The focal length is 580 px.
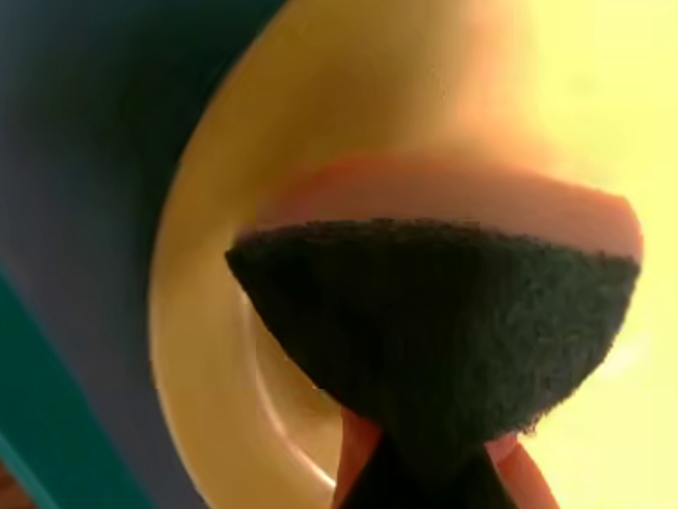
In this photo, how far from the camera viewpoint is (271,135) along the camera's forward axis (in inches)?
4.49

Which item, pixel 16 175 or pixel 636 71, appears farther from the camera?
pixel 16 175

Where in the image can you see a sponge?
(435, 326)

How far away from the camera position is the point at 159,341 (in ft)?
0.431

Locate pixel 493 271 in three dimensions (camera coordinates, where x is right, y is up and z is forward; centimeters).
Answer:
(1.9, -0.2, 6.8)

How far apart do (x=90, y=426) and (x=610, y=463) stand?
134 millimetres

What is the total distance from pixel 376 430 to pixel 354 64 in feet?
0.216

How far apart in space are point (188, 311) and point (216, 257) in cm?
1.4

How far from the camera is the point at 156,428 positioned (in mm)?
152

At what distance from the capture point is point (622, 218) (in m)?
0.117

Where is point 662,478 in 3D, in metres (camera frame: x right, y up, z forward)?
(0.091, -0.063, 0.149)

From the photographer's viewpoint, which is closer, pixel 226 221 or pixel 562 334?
pixel 562 334

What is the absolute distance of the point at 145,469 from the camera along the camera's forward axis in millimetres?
158

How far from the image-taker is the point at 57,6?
0.114m

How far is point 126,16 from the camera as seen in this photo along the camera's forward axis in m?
0.114

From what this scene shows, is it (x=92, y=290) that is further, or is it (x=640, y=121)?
(x=92, y=290)

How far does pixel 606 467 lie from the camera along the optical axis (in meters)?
0.147

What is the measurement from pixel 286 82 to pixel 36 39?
48 millimetres
